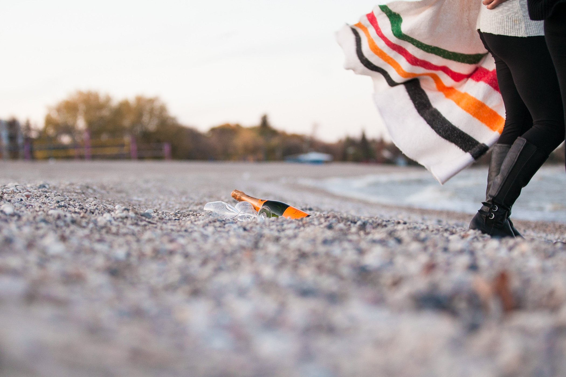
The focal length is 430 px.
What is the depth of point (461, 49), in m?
1.57
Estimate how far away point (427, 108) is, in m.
1.68
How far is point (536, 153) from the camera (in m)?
1.25
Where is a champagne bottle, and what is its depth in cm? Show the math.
Position in the image: (272, 206)
Edge pixels: (232, 194), (308, 216)
Span in the image = √((308 − 232)² + (216 − 194)²) = 79 px
Real span ≈ 29.0 cm
Depth = focal length × real span ÷ span in the image = 430 × 29.0 ÷ 79 = 157.8 cm
